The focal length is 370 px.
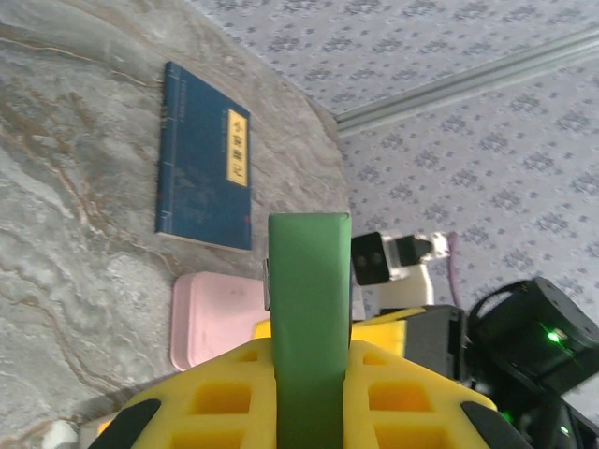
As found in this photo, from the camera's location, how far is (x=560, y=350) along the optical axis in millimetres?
223

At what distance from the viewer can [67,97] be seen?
288 mm

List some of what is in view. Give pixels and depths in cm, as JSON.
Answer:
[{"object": "navy book", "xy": [204, 154], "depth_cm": 40.0}, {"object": "pink pencil case", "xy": [213, 319], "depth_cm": 34.8}, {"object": "pale green notepad", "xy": [309, 282], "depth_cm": 7.4}]

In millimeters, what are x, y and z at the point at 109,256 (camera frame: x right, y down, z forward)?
(-152, 26, 295)

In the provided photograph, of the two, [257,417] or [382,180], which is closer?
[257,417]

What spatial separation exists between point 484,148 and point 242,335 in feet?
2.029

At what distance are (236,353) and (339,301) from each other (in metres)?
0.027

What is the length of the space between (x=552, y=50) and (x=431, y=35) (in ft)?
0.859

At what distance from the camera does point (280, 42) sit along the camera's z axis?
569 millimetres

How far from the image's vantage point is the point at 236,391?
7.2cm

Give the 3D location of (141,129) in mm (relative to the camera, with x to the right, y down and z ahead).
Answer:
(-147, -90, 345)

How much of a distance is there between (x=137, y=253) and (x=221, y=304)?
0.094 meters

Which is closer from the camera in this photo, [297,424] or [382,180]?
[297,424]

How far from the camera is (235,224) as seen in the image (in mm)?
426

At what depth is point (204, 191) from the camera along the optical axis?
39.1 centimetres

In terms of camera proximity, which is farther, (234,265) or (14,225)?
(234,265)

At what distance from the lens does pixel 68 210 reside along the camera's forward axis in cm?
27.3

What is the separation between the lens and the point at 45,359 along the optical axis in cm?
24.3
